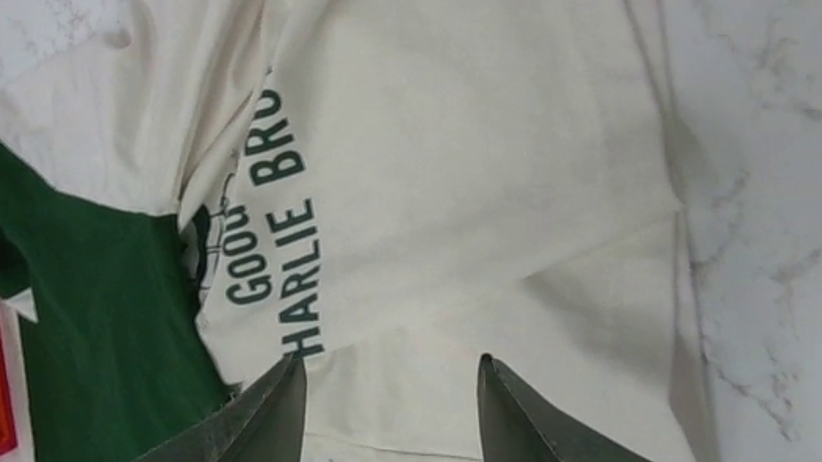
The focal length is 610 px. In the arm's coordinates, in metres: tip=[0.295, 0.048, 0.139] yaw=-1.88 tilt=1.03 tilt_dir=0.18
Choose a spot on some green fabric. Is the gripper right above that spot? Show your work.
Green fabric: at (121, 371)
Spot straight below the gripper: (584, 335)
Offset right in the picture ~ -0.322 m
Offset up in the picture ~ -0.039 m
Picture right, in the arm's axes = (cos(yaw), sin(yaw)) = (cos(-1.88), sin(-1.88)) = (-0.304, -0.953)
Picture up, in the arm's axes = (-sin(yaw), cos(yaw)) = (0.953, -0.304)
Move = offset right * picture right + offset up * picture up = -0.322 * (-0.304, -0.953) + (-0.039) * (0.953, -0.304) = (0.061, 0.319) m
Goal = tip + move = (0.295, 0.048) + (0.061, 0.319) = (0.356, 0.367) m
Length of the move = sqrt(0.061**2 + 0.319**2) = 0.325 m
Lined up (within 0.02 m)? 0.325 >= 0.02, so no
